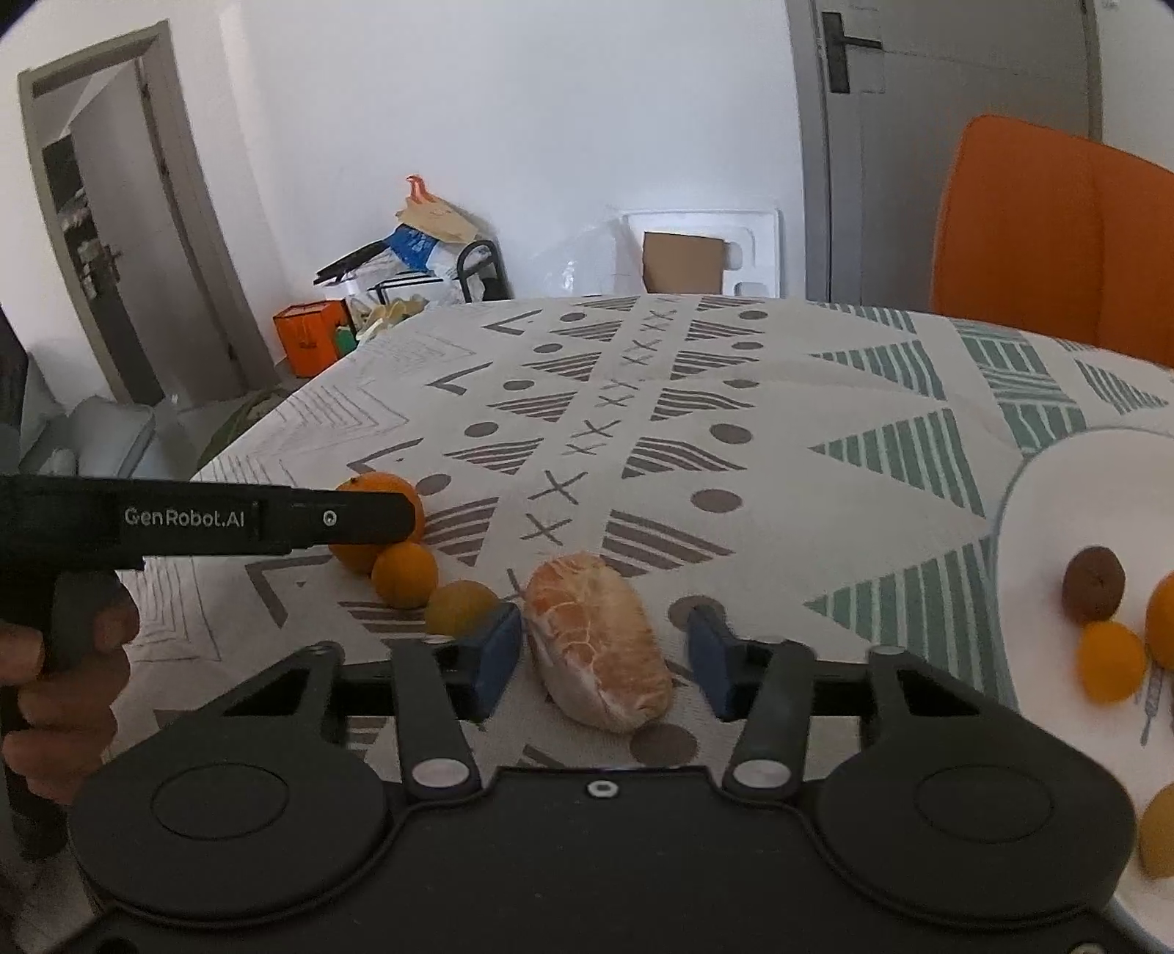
Question: For someone facing the lens head-on, which arm, right or left, would have to reach across their body to touch the small orange fruit at pixel (405, 574)?
Answer: left

Question: If a spotlight sweeping sideways lit the peeled pale segment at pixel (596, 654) first and then the small orange fruit at pixel (405, 574), which way was it moving, right or left?
Answer: left

